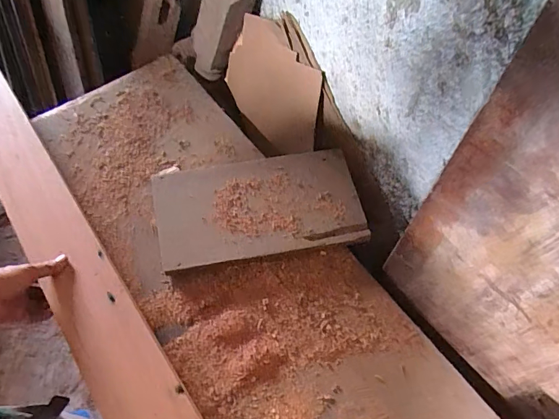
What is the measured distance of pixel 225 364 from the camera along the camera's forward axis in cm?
63.7

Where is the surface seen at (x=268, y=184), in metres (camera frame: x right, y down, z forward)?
(-0.020, -0.046, 0.775)

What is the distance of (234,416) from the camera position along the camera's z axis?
60.4cm

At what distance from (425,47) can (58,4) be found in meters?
0.89

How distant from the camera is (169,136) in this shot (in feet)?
2.77

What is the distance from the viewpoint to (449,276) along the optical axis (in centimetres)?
60.2

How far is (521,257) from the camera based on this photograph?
478 millimetres

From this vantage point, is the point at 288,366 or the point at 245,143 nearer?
the point at 288,366

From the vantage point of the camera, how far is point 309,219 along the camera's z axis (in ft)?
2.40

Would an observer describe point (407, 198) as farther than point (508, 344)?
Yes

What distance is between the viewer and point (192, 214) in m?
0.75

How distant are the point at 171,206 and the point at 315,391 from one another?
397mm

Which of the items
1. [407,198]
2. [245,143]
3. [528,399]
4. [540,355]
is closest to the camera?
[540,355]

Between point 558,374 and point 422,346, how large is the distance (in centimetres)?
17.6

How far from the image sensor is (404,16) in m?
0.53

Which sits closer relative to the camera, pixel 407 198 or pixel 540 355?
pixel 540 355

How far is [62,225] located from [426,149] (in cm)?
60.3

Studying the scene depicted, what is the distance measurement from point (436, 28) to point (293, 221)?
14.32 inches

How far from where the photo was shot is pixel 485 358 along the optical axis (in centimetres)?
64.6

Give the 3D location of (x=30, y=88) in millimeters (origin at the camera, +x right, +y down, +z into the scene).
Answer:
(-844, -410, 1382)

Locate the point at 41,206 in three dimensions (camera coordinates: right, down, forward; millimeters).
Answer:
(-424, -6, 725)

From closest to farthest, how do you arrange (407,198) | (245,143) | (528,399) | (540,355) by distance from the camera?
(540,355), (528,399), (407,198), (245,143)
